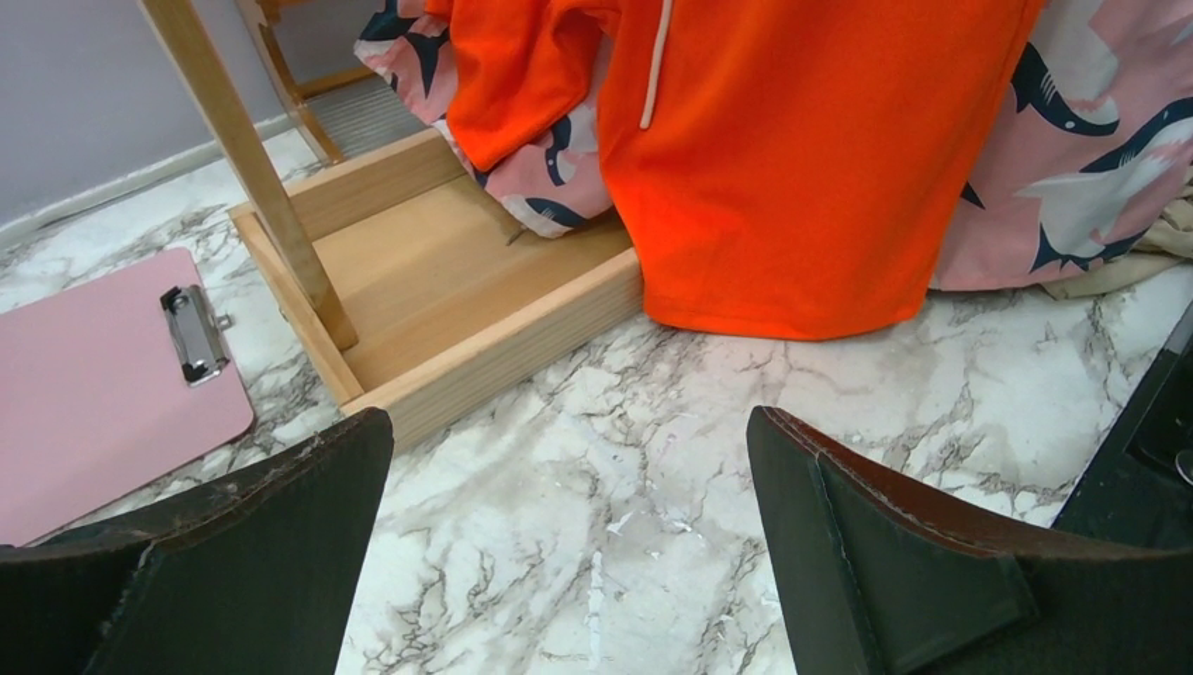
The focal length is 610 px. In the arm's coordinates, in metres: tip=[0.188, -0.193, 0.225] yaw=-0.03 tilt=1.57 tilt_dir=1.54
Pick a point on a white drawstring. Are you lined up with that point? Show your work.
White drawstring: pixel (647, 111)
Where the gripper would land if lowered vertically: (595, 648)
Error right in the picture ≈ 0.040 m
Error up in the picture ≈ 0.310 m
Picture right, in the arm's axes = (cos(yaw), sin(yaw)) = (cos(-0.03), sin(-0.03)) = (1.000, -0.030)
Picture up, in the arm's axes = (-sin(yaw), cos(yaw)) = (0.030, 1.000)
Move = error right × picture right + error up × picture up = 0.040 × (1.000, -0.030) + 0.310 × (0.030, 1.000) = (0.049, 0.309) m
Target = tip + move = (0.188, -0.193) + (0.049, 0.309) = (0.237, 0.116) m
Distance to move = √(0.049² + 0.309²) = 0.313 m
Lined up (within 0.02 m)? 0.313 ≥ 0.02, so no
